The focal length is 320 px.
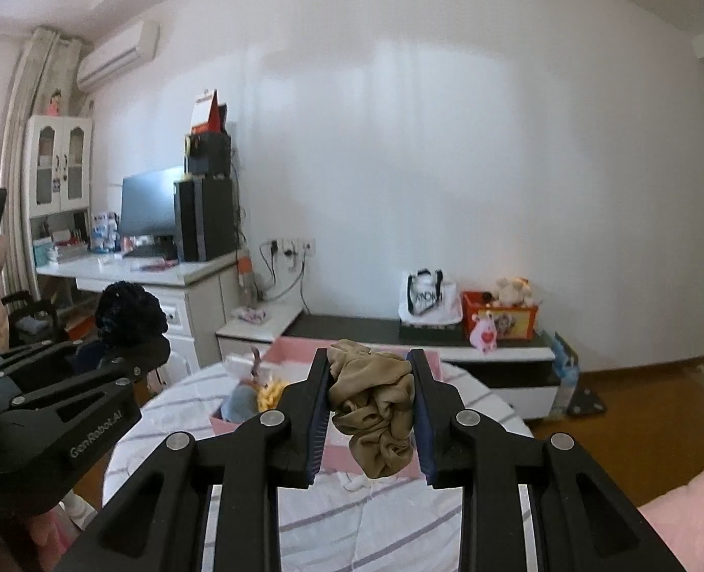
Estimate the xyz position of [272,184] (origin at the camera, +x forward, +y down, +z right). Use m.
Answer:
(1.651, -0.558, -0.448)

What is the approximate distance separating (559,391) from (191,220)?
2.075m

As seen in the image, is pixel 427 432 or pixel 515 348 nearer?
pixel 427 432

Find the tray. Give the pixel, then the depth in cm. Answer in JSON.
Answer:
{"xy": [289, 349], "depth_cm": 61.6}

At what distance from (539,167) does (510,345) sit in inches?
37.19

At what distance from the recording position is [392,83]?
4.535 ft

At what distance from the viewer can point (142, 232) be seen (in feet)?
5.711

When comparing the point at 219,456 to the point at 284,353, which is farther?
the point at 284,353

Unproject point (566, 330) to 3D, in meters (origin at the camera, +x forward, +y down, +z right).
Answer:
(1.585, 0.277, 1.302)

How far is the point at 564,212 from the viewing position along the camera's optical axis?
4.623 ft

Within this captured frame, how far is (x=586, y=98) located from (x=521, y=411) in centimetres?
176.3

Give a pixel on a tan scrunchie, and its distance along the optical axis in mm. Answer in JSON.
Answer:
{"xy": [374, 404], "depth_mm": 101}

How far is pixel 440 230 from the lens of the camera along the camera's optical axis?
1574 millimetres

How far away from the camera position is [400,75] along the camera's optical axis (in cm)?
136.1

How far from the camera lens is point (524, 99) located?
1.270m

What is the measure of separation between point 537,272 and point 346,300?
3.580 ft

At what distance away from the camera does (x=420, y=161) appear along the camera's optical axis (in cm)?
148.6

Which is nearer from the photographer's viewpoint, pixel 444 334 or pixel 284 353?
pixel 284 353

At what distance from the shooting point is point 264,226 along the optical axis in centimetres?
173.0
